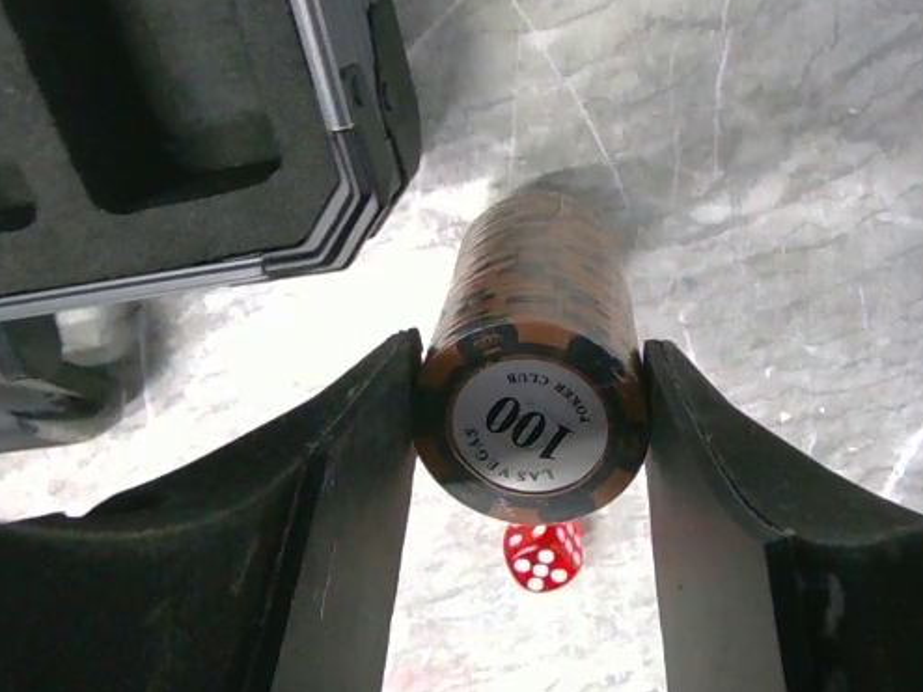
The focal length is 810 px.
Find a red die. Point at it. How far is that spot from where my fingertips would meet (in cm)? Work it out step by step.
Where the fingertips would meet: pixel (531, 351), depth ≈ 14.9 cm
Red die: pixel (539, 547), depth ≈ 22.6 cm
Ahead = object depth - fingertip depth = 22.6 - 14.9 = 7.7 cm
Right of the fingertips ≈ -0.1 cm
Down from the fingertips ≈ 6.4 cm
Straight-line distance = √(ahead² + right² + down²) = √(7.7² + (-0.1)² + 6.4²) = 10.0 cm
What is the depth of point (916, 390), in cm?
21.9
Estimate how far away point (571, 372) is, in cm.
13.0
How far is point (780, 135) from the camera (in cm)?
19.6
